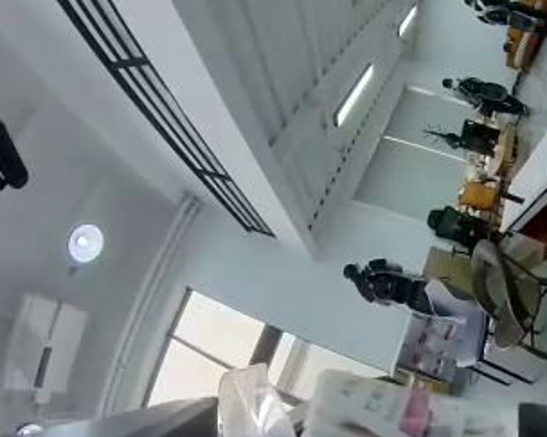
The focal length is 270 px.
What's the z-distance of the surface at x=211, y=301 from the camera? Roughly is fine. 5.04 m
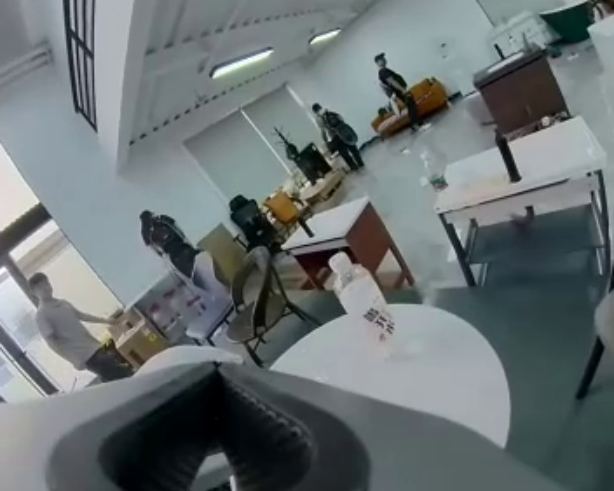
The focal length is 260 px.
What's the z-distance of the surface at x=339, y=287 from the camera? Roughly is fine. 0.44 m
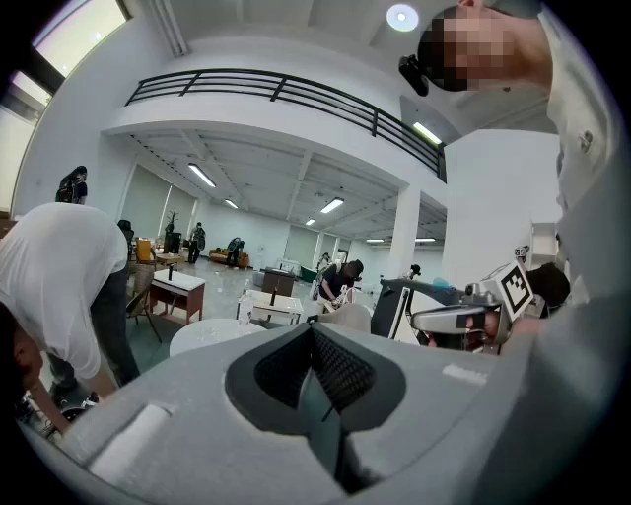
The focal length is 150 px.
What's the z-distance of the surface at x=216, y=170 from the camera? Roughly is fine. 3.09 m
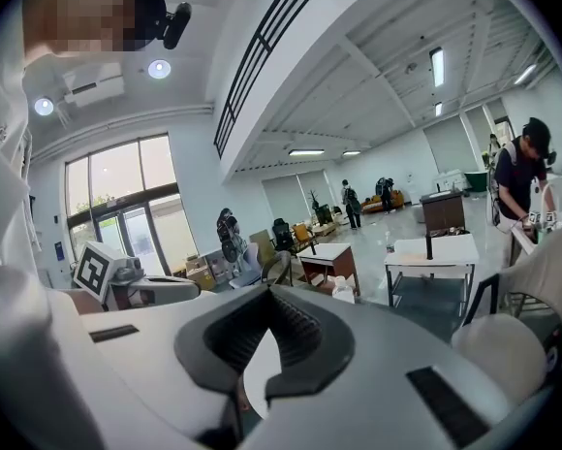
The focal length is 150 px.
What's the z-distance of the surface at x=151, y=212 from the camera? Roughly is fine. 3.15 m
